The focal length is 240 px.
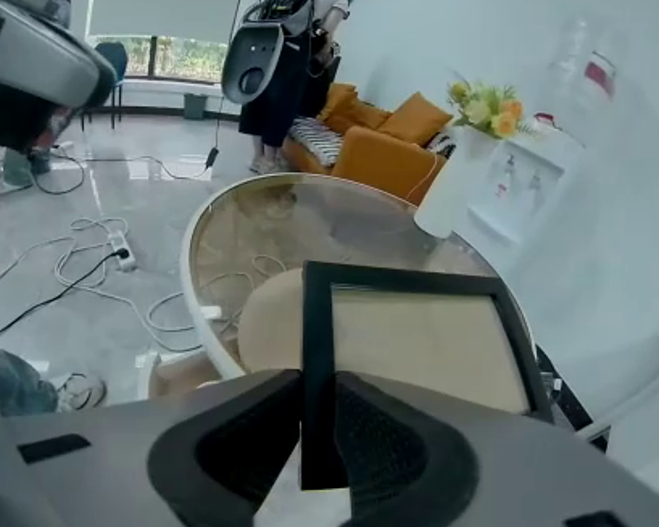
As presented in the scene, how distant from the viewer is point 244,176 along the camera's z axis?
59.08 inches

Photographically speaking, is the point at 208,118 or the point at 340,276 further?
the point at 208,118

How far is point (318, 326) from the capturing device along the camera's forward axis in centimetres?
12.5

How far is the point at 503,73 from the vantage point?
34.60 inches

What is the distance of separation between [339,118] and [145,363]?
6.178 feet

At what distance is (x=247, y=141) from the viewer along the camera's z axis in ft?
7.01

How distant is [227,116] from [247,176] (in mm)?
1774

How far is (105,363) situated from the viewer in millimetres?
471

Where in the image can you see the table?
(269,228)

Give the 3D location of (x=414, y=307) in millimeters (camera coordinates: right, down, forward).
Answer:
(51, 26, 141)

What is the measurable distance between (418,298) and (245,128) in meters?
1.64

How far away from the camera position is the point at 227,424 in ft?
0.20

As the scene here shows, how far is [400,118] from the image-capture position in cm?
132.1

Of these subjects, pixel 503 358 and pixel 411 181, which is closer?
pixel 503 358

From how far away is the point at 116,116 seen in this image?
1.88 m

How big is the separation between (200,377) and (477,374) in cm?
53.8

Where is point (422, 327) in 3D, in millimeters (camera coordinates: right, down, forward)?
(54, 38, 137)

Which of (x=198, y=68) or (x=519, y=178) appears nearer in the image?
(x=519, y=178)
